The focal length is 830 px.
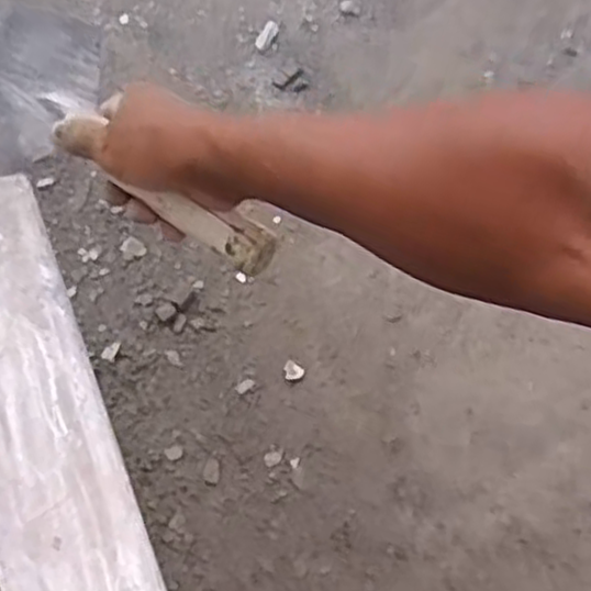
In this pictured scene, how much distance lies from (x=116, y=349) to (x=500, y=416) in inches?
14.81

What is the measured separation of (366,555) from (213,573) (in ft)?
0.416

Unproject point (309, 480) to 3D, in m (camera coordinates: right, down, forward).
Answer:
(0.012, 0.162, 0.738)

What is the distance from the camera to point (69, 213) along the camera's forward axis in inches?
37.50

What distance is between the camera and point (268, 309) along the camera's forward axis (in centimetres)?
84.7

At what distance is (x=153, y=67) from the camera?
1101 millimetres

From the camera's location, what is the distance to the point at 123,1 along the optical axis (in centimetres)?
119.6

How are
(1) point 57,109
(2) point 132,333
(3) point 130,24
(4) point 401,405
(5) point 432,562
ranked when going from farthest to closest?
1. (3) point 130,24
2. (2) point 132,333
3. (4) point 401,405
4. (5) point 432,562
5. (1) point 57,109

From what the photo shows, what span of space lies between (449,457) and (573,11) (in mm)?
649

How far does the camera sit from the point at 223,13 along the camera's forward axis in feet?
3.793

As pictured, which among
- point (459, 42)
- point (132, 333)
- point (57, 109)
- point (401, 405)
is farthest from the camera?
point (459, 42)

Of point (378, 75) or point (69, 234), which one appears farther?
point (378, 75)

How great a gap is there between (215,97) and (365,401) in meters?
0.481

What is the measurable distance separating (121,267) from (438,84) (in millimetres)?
468

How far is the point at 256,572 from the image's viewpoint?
0.699 meters

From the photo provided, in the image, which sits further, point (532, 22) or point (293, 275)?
point (532, 22)

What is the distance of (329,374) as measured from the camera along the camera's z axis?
79.9cm

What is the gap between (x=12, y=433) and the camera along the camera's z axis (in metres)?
0.486

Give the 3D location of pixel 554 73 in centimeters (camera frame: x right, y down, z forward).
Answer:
(32.0, -27.5, 101.3)

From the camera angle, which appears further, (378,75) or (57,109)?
(378,75)

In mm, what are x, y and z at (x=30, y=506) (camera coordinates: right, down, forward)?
(-142, 113, 457)

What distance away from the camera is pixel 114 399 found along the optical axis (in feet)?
2.621

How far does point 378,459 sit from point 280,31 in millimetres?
646
